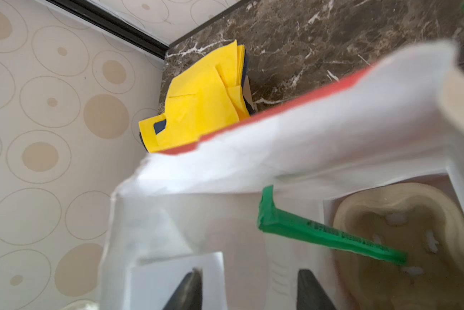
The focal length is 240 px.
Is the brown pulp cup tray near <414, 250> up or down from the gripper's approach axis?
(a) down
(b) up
a
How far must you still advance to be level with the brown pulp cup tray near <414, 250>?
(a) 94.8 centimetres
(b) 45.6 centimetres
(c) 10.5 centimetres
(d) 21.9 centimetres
c
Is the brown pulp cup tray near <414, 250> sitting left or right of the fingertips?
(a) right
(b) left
a
